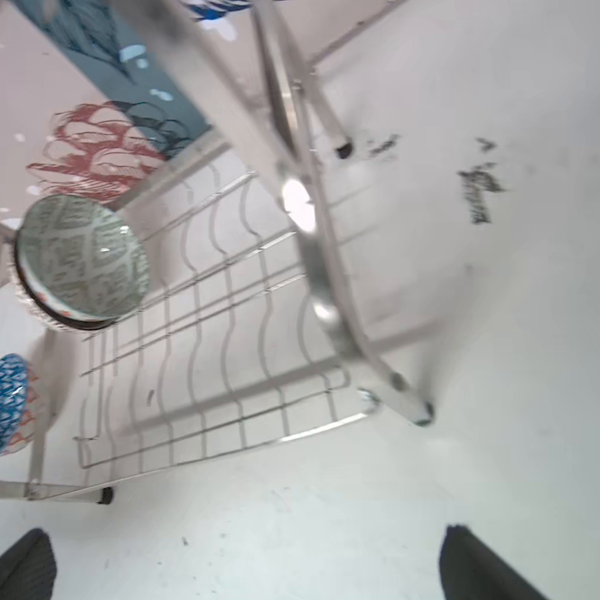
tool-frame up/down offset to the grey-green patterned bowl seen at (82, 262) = Down by 1.6 in.
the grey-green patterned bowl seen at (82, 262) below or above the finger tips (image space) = Above.
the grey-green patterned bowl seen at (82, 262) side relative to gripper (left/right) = Left.
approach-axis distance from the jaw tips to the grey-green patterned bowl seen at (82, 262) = 12.6 in.
